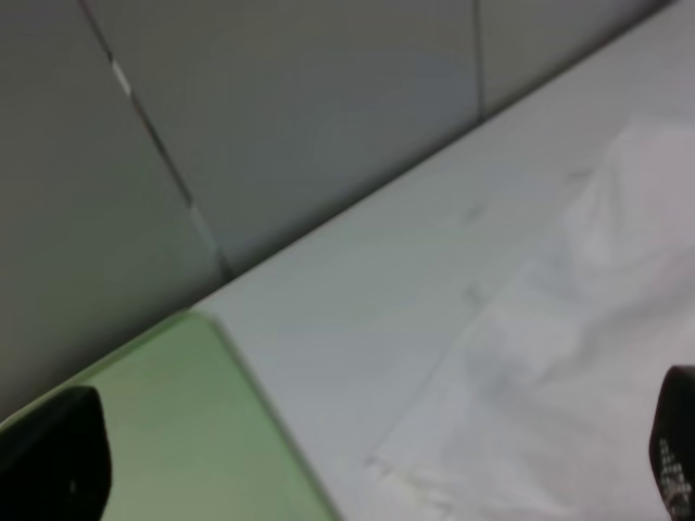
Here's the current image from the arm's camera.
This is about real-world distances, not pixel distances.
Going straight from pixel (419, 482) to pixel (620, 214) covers 36cm.
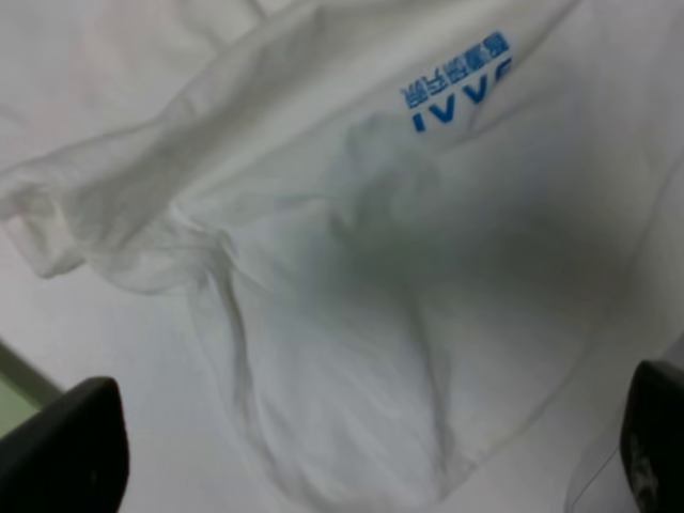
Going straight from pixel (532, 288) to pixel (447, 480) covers 10cm.
